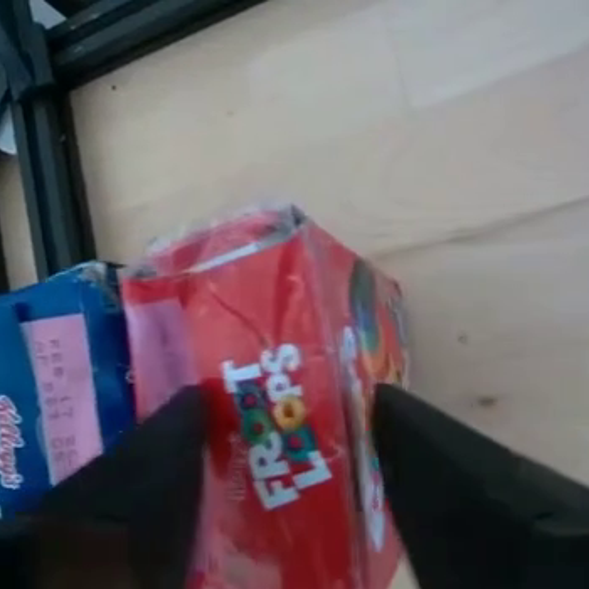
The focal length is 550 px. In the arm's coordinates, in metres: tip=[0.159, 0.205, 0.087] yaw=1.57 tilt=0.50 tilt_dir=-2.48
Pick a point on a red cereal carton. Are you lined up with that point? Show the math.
Red cereal carton: at (266, 317)
Going straight down, the gripper lands at: (285, 403)
Gap right in the picture ≈ 0.001 m
Gap up in the picture ≈ 0.017 m
Picture right, in the arm's axes = (cos(yaw), sin(yaw)) = (cos(1.57), sin(1.57)) = (0.001, 1.000)
Picture up, in the arm's axes = (-sin(yaw), cos(yaw)) = (-1.000, 0.001)
Move = gap right × picture right + gap up × picture up = 0.001 × (0.001, 1.000) + 0.017 × (-1.000, 0.001) = (-0.017, 0.001) m
Target = tip + move = (0.159, 0.205) + (-0.017, 0.001) = (0.142, 0.206) m
Distance to move = √((-0.017)² + 0.001²) = 0.017 m
Lined up (within 0.02 m)? 0.017 < 0.02, so yes
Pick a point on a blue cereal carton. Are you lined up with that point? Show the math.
Blue cereal carton: at (34, 345)
Going straight down, the gripper lands at: (285, 403)
Gap right in the picture ≈ -0.051 m
Gap up in the picture ≈ 0.011 m
Picture right, in the arm's axes = (cos(yaw), sin(yaw)) = (cos(1.57), sin(1.57)) = (0.001, 1.000)
Picture up, in the arm's axes = (-sin(yaw), cos(yaw)) = (-1.000, 0.001)
Move = gap right × picture right + gap up × picture up = -0.051 × (0.001, 1.000) + 0.011 × (-1.000, 0.001) = (-0.011, -0.051) m
Target = tip + move = (0.159, 0.205) + (-0.011, -0.051) = (0.148, 0.154) m
Distance to move = √((-0.011)² + (-0.051)²) = 0.052 m
Lined up (within 0.02 m)? 0.052 ≥ 0.02, so no
